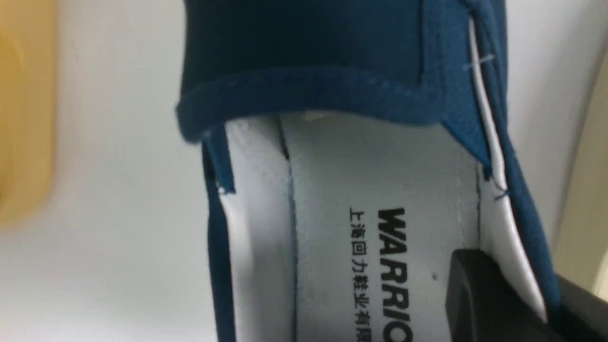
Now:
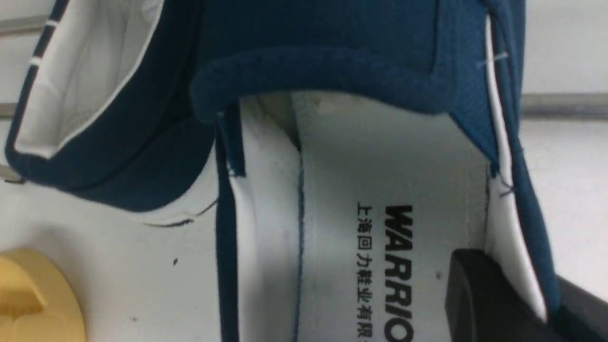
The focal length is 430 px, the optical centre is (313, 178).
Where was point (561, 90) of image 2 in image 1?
out of view
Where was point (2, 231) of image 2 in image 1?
out of view
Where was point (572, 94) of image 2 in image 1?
out of view
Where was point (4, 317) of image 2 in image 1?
out of view
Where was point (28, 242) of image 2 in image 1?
out of view
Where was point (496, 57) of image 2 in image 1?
moved
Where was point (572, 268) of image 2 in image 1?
out of view
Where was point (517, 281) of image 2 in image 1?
on the gripper
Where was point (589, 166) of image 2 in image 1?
out of view
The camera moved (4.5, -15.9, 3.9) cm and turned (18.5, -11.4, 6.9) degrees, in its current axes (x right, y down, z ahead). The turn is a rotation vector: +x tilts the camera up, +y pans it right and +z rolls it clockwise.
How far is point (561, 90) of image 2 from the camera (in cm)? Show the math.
Match in image 1: out of view, so can't triangulate
Depth ≈ 22.1 cm
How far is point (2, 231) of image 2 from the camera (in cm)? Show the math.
Match in image 1: out of view, so can't triangulate
Depth ≈ 40.0 cm
